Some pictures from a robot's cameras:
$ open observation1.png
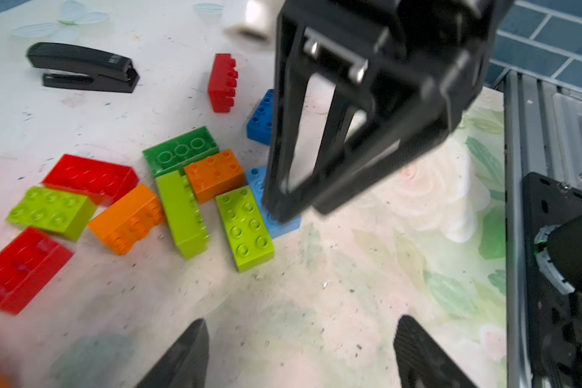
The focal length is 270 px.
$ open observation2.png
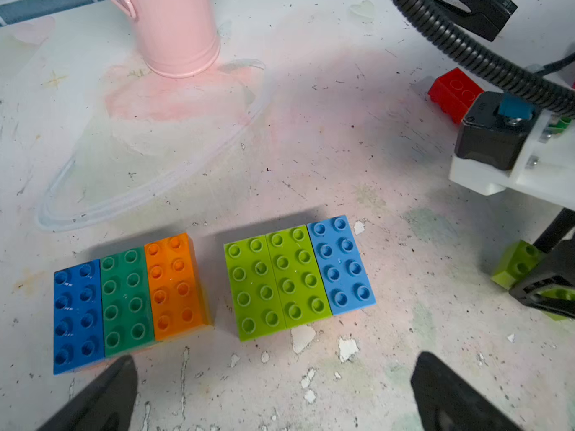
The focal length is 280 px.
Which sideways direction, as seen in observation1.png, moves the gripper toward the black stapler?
left
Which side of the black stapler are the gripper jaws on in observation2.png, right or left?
left
